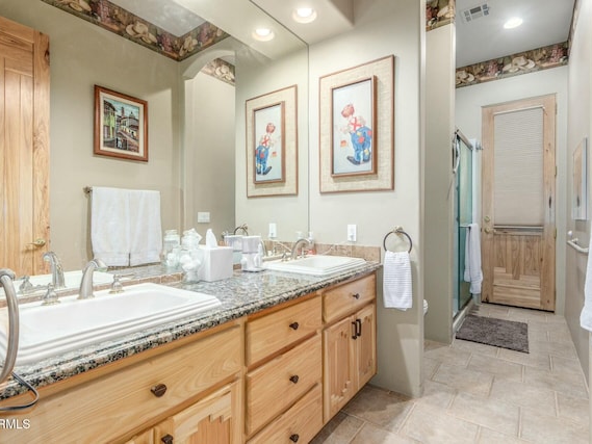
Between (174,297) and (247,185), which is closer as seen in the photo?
(174,297)

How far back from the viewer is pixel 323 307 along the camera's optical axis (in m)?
1.62

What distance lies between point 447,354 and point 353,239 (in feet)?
4.55

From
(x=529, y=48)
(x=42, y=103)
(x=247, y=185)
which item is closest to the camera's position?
(x=42, y=103)

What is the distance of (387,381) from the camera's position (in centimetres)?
223

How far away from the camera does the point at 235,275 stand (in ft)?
5.80

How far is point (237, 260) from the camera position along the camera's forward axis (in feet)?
6.47

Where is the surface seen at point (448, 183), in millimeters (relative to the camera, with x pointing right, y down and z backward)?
(1313, -331, -2823)

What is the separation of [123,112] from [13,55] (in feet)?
1.33

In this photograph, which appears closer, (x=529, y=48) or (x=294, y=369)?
(x=294, y=369)

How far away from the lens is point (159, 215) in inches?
61.8

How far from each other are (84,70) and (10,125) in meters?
0.38

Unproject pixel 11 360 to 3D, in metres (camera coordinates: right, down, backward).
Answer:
(-0.50, 0.25, -0.57)

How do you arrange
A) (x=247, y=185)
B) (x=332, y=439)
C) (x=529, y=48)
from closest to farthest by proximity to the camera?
(x=332, y=439)
(x=247, y=185)
(x=529, y=48)

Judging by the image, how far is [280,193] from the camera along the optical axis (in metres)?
2.38

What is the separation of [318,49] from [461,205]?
2.18m

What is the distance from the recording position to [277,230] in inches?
93.2

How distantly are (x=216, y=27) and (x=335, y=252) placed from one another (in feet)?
5.29

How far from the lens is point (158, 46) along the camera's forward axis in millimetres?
1562

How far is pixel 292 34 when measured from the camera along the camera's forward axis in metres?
2.35

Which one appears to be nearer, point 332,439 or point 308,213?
point 332,439

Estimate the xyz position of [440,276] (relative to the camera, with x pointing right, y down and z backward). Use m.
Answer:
(1.28, 0.48, -2.91)

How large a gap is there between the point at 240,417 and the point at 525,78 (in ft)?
15.5
